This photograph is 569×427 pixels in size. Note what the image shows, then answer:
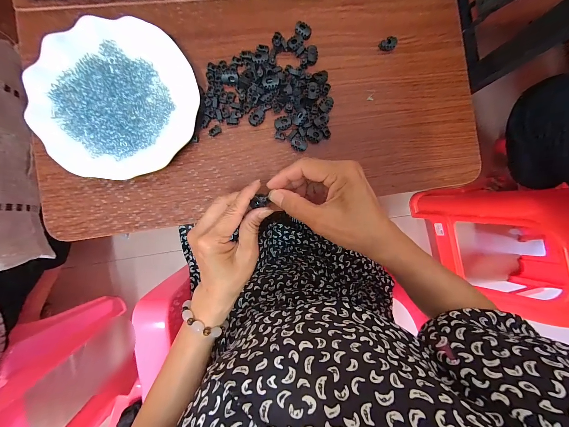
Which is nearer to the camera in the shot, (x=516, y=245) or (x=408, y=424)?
(x=408, y=424)

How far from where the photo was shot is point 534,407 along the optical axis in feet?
0.536

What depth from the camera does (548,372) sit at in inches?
6.95

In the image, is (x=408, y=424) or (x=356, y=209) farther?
(x=356, y=209)

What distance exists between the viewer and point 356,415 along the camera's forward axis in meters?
0.167

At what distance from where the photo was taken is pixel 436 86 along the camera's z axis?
34.4 centimetres

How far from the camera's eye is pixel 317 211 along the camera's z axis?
225 millimetres

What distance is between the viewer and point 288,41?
31.5 centimetres

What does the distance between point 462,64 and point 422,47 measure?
0.221 ft

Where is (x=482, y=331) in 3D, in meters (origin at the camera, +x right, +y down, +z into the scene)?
(0.185, 0.111, 0.225)

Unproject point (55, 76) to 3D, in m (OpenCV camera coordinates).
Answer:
(-0.260, -0.156, 0.274)

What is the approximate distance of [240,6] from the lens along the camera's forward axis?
0.322 m

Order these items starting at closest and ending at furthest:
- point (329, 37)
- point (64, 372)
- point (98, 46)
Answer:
1. point (98, 46)
2. point (329, 37)
3. point (64, 372)

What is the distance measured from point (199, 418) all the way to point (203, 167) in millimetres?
259

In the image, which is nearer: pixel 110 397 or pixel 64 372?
pixel 110 397

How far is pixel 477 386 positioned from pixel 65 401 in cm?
105.7

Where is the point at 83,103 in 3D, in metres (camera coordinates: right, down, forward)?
(-0.233, -0.127, 0.279)

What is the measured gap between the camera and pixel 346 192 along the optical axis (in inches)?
8.38

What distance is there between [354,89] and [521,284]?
993 millimetres

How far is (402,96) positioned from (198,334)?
404 millimetres

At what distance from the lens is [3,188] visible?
0.368 meters

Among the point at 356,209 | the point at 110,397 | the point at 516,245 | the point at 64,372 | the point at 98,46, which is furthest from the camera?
the point at 516,245

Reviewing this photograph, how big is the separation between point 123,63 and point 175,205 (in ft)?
0.587
